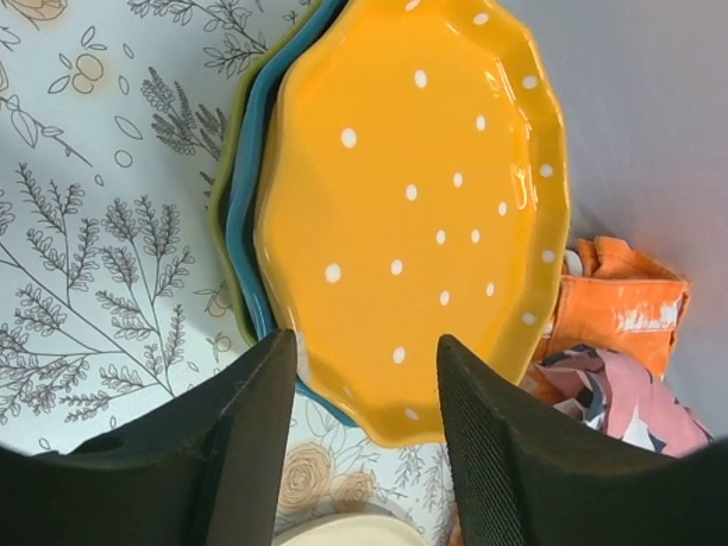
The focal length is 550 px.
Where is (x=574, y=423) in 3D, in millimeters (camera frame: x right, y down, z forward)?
(33, 24, 85)

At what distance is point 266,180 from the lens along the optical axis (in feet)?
0.578

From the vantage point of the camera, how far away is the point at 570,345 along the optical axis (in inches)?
13.72

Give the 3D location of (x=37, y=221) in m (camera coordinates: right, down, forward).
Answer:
(-0.112, -0.018, 0.188)

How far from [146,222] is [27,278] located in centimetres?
4.5

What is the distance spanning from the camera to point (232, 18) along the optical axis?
21.8cm

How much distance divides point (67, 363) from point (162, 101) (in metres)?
0.104

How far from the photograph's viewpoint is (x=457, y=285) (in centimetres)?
25.8

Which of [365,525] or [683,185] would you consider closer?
[365,525]

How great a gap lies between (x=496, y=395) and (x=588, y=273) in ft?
1.006

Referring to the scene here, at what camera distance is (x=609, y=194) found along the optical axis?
1.314ft

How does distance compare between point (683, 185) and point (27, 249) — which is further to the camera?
point (683, 185)

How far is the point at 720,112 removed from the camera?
0.977 ft

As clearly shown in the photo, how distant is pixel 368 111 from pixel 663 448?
325 mm

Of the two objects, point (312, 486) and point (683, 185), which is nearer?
point (312, 486)

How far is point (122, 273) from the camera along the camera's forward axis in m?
0.208

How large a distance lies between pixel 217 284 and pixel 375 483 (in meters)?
0.157

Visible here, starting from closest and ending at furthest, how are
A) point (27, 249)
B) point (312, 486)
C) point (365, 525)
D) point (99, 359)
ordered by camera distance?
point (27, 249) → point (99, 359) → point (312, 486) → point (365, 525)

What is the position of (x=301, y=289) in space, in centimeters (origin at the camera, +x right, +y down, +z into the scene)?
(-2.2, 0.6, 19.2)

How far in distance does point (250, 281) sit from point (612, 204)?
12.60 inches

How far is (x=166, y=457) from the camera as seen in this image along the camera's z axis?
6.6 centimetres

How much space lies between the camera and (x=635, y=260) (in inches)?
16.74

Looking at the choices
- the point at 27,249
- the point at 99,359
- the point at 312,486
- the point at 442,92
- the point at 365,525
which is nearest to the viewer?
the point at 27,249
